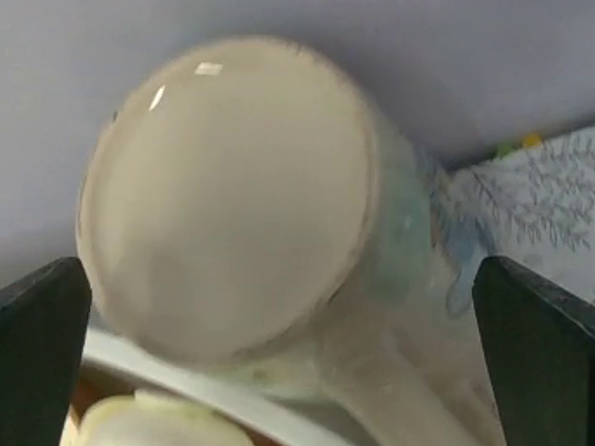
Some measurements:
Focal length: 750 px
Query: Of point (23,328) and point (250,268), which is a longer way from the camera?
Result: Point (250,268).
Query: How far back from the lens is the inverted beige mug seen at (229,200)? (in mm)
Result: 156 mm.
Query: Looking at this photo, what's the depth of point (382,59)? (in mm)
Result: 217 mm.
